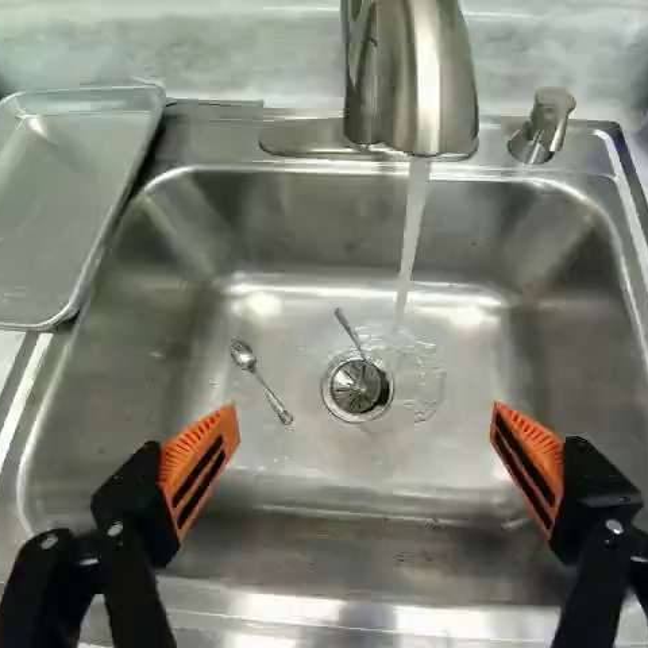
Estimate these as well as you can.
Q1. How wide does the drain at (357, 390) measure?
A1. Roughly 113 millimetres.

Q2. How far back from the lens is the small metal spoon at (243, 357)?
A2. Roughly 515 millimetres.

Q3. Need to know the nearer one: the shallow metal tray or the faucet at (411, 101).
A3. The faucet.

